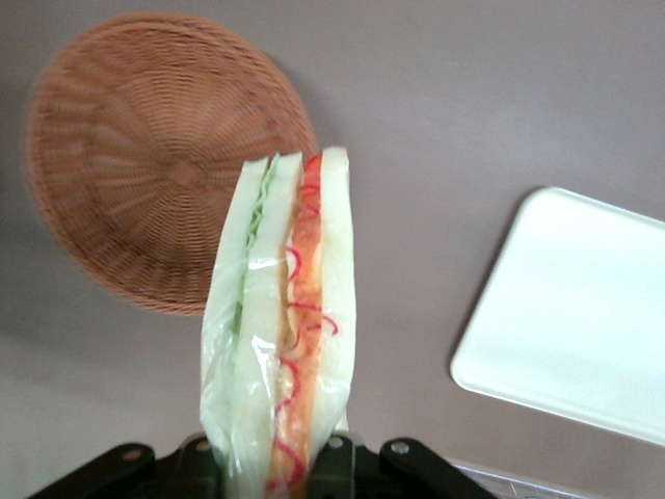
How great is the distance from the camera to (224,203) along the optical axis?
44.2 cm

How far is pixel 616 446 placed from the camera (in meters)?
0.535

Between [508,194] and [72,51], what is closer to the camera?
[72,51]

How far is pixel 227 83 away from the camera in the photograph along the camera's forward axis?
405 mm

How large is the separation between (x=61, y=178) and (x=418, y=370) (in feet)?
1.517

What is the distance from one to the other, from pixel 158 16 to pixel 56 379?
470 mm

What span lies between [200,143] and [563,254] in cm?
42.3

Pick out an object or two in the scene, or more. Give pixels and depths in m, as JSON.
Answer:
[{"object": "basket", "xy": [157, 157], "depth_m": 0.431}, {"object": "tray", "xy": [573, 311], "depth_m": 0.480}]

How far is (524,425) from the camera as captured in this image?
531 mm

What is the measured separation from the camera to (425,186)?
0.445 meters

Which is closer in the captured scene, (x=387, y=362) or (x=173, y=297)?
(x=173, y=297)

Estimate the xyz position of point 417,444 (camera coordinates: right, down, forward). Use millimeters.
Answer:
(22, 52, 110)

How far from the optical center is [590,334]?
1.601 feet

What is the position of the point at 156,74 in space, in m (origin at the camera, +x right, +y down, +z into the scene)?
(-0.180, -0.181, 0.402)

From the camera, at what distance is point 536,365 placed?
0.502 m

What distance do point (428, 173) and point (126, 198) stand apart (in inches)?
13.19

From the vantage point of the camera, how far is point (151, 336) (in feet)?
1.672

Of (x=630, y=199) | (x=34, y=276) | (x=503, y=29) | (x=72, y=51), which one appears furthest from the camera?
(x=34, y=276)
